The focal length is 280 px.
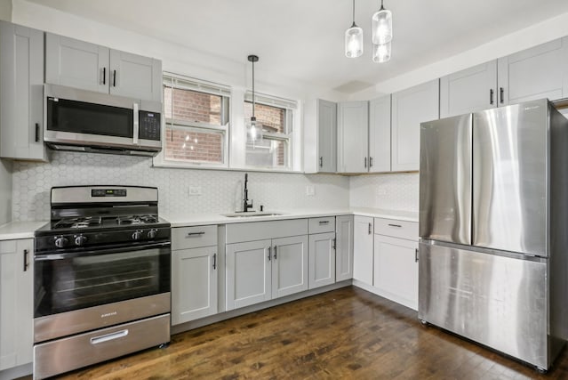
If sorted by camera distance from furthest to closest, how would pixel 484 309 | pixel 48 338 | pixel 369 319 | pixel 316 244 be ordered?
1. pixel 316 244
2. pixel 369 319
3. pixel 484 309
4. pixel 48 338

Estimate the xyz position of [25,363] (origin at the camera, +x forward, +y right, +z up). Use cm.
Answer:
(171, -160, -107)

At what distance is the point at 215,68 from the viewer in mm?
3011

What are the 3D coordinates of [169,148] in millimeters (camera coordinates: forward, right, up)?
(2850, -1182, 431)

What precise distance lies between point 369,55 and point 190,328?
318cm

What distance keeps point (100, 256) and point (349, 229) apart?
8.11 ft

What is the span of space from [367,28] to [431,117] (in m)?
1.10

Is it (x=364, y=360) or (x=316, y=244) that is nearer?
(x=364, y=360)

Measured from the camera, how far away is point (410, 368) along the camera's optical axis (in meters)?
1.85

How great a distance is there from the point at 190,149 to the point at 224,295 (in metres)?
1.54

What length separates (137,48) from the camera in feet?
8.49

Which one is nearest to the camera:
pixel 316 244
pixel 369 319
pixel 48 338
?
pixel 48 338

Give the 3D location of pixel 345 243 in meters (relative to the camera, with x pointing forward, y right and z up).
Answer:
(3.26, 0.72, -0.63)

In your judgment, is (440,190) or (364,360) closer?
(364,360)

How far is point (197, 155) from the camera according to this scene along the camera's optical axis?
3030 mm

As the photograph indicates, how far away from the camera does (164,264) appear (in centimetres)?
209

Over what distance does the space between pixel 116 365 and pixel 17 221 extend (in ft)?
4.38

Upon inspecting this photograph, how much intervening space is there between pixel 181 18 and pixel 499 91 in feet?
9.12

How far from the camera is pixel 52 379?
1.74m

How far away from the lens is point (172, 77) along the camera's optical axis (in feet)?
9.20

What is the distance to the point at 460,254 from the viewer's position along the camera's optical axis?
2.21 m

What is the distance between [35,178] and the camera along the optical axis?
85.8 inches

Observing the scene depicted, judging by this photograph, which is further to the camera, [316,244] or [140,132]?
[316,244]
